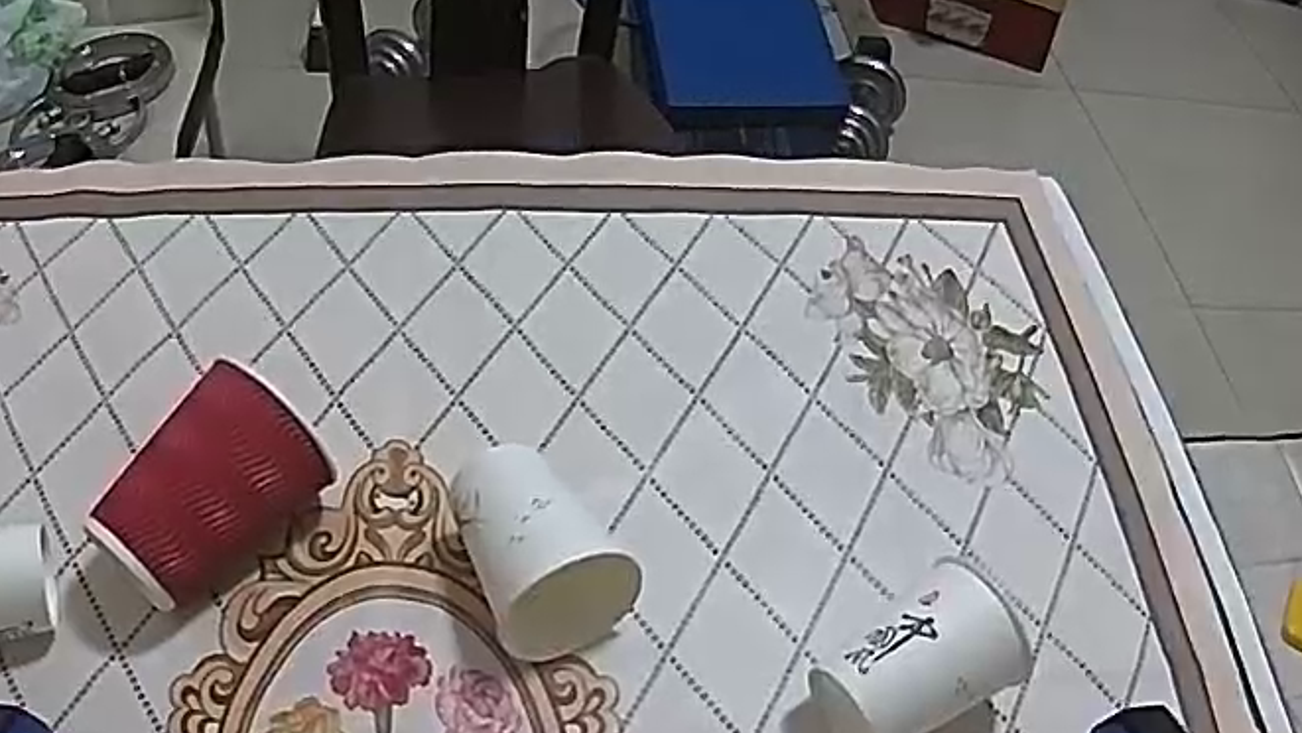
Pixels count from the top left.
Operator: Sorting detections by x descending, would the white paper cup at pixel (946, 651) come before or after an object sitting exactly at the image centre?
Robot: before
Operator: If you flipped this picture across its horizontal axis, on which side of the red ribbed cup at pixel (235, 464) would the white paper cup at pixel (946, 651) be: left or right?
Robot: right
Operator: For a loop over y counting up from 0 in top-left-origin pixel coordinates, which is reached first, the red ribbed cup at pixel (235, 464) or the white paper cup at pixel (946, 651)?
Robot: the red ribbed cup
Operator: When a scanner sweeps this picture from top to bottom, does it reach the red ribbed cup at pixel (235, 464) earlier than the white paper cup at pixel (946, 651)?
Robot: yes
